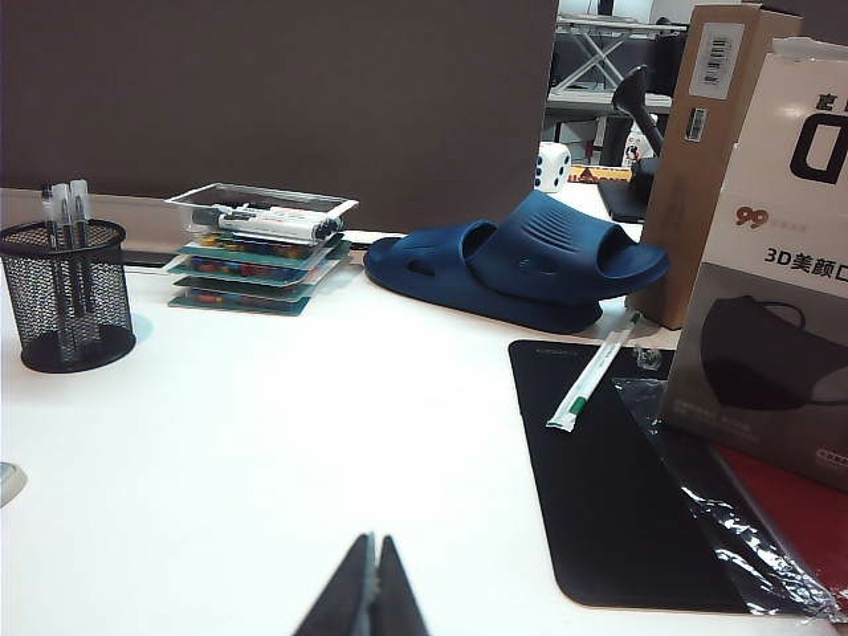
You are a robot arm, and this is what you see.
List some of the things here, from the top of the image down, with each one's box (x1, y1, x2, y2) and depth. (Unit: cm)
- brown cardboard box: [627, 4, 802, 329]; 51.8 cm
- face mask box: [661, 37, 848, 492]; 38.2 cm
- white dice: [534, 142, 571, 192]; 115.0 cm
- clear pen: [70, 179, 95, 313]; 49.6 cm
- clear plastic tray: [166, 183, 358, 245]; 61.5 cm
- clear pen: [41, 186, 76, 362]; 48.9 cm
- blue slipper: [364, 191, 668, 334]; 56.4 cm
- black mesh pen holder: [0, 220, 135, 372]; 45.7 cm
- black mouse pad: [509, 341, 747, 613]; 34.4 cm
- clear plastic wrapper: [632, 344, 662, 371]; 53.0 cm
- clear plastic wrapper: [613, 378, 848, 623]; 32.2 cm

